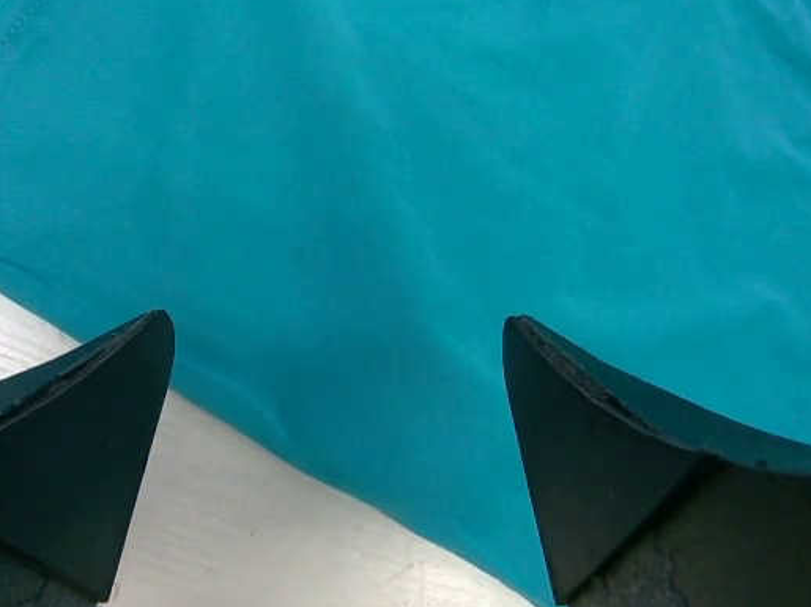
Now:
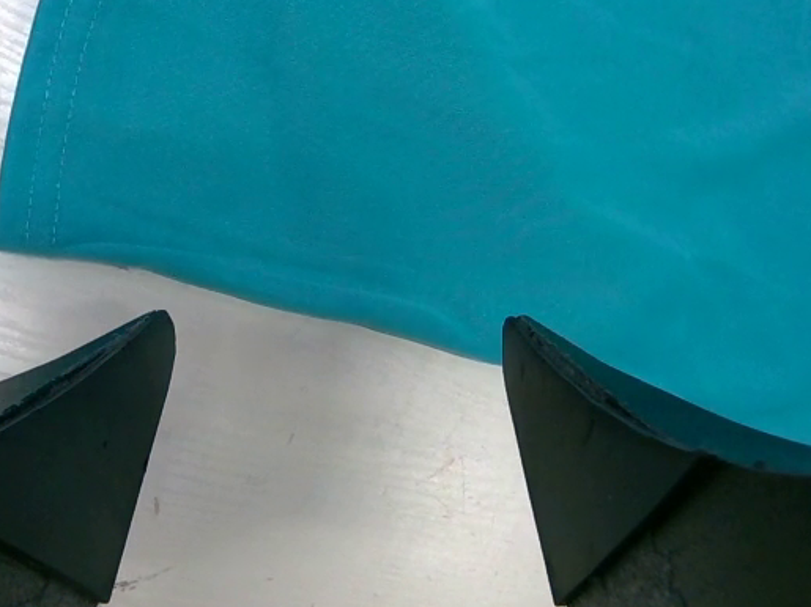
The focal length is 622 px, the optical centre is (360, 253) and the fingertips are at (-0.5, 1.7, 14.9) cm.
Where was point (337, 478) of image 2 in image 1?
[297, 571]
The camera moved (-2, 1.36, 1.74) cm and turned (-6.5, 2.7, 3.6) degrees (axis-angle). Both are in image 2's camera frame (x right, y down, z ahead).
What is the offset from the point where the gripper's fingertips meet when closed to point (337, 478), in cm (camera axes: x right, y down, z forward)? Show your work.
Same point in image 1: (297, 571)
Lens distortion: small
Without the rotation = (297, 571) rotated by (6.5, -2.7, -3.6) degrees = (288, 492)
Shift in x = 288 − 337 = -49 px
Pixels from centre = 288 − 360 = -72 px
Depth = (focal length × move right − pixels from centre × move ahead) ÷ shift = (622 × (-2) − (-72) × 1.74) ÷ (-49) = (-1244 − (-125.28)) ÷ (-49) = -1118.72 ÷ (-49) = 22.8 cm
Right of the camera = (x − centre x) × depth ÷ focal length = (337 − 360) × 22.8 ÷ 622 = -0.8 cm
Down from the camera = (y − centre y) × depth ÷ focal length = (478 − 253) × 22.8 ÷ 622 = 8.2 cm
From the fingertips = (right, down, depth) − fingertips = (-0.8, 8.2, 22.8) − (-0.5, 1.7, 14.9) = (-0.3, 6.5, 7.9) cm
If I closed now, would that point be between the fingertips? no
